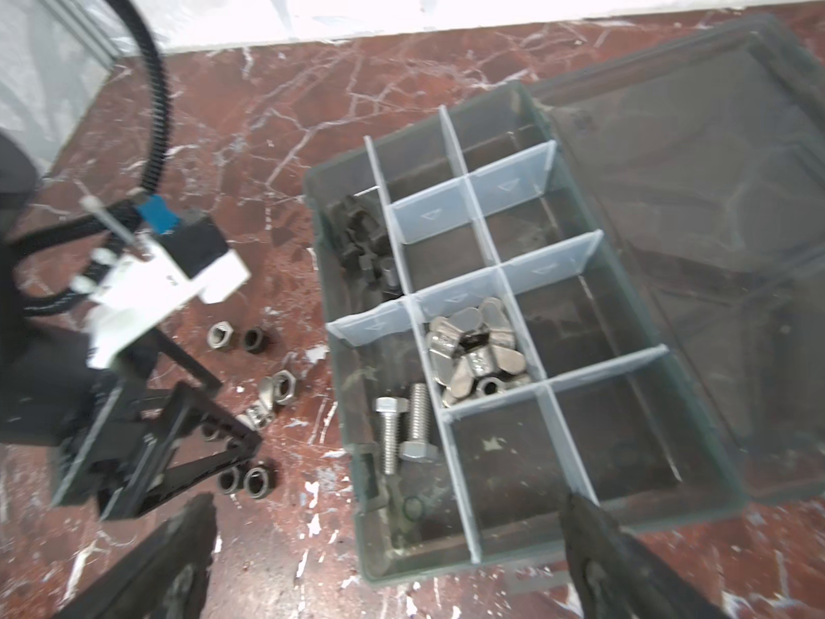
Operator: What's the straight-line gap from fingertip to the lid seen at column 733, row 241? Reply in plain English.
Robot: It's 305 mm.
